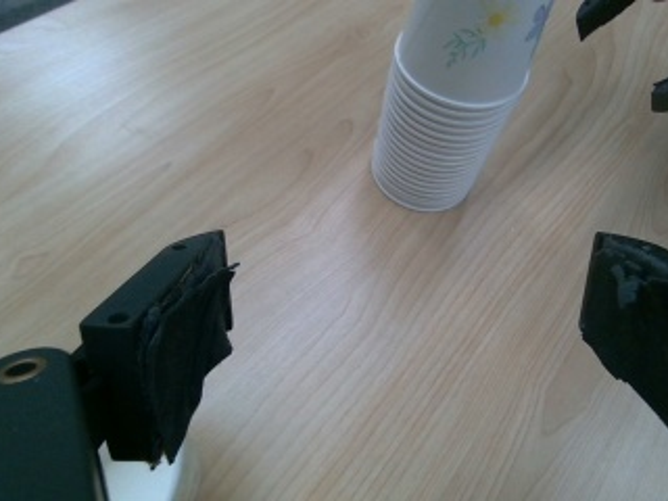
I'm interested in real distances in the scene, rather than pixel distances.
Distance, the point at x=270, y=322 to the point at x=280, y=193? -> My estimate is 9 cm.
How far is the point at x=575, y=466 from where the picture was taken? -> Approximately 23 cm.
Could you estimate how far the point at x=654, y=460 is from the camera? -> The camera is 23 cm from the point at x=654, y=460.
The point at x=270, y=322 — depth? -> It's 26 cm away.
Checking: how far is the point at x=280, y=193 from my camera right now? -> Somewhere near 30 cm.
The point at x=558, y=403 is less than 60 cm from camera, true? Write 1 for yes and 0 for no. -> 1
